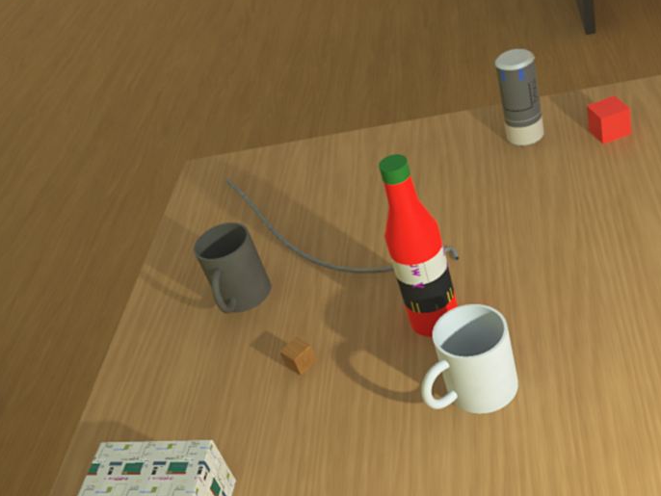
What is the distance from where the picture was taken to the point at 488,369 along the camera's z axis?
821mm

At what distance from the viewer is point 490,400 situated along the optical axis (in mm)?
849

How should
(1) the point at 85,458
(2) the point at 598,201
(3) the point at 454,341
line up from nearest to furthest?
(3) the point at 454,341 < (1) the point at 85,458 < (2) the point at 598,201

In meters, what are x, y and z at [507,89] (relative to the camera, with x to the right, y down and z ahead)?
(0.246, -0.221, 1.145)

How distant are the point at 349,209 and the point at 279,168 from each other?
19.2cm

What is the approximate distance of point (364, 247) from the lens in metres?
1.124

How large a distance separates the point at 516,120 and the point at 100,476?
0.732 metres

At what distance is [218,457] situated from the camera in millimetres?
845

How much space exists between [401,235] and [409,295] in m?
0.087

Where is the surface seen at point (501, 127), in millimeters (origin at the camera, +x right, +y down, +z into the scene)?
(261, -184, 1254)

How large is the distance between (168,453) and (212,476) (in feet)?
0.170

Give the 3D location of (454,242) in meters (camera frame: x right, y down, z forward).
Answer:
(0.163, -0.008, 1.082)

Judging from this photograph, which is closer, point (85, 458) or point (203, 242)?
point (85, 458)

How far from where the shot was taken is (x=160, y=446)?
84.7cm

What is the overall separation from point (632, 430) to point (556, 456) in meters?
0.078

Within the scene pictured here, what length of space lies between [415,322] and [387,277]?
11.8 centimetres

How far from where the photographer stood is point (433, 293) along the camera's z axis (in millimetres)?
921

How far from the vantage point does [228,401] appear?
973 millimetres

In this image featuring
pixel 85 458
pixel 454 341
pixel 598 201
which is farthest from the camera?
pixel 598 201

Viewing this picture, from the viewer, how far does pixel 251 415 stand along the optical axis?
946mm

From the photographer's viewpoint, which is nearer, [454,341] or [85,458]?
[454,341]

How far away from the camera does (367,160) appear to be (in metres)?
1.286
